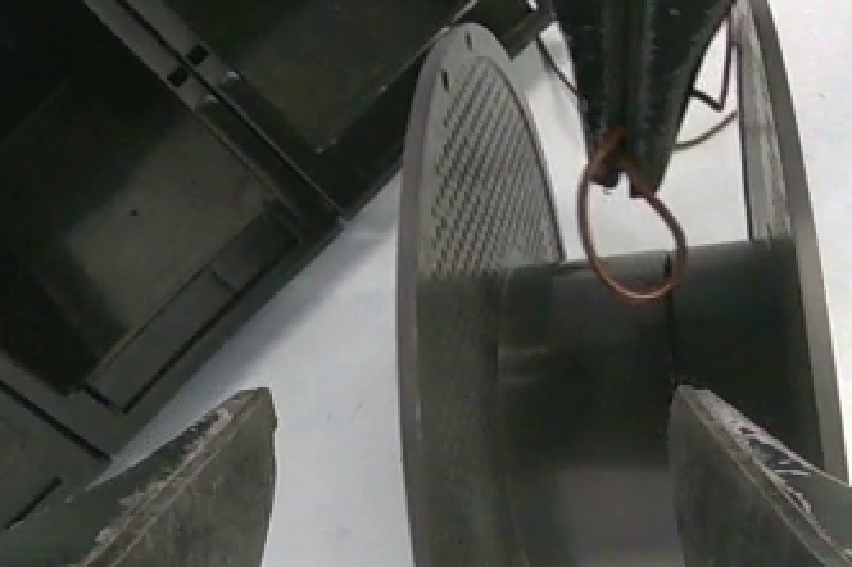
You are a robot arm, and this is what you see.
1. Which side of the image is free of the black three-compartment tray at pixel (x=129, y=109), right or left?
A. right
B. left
A
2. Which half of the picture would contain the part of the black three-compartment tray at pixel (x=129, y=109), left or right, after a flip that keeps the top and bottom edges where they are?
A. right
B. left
A
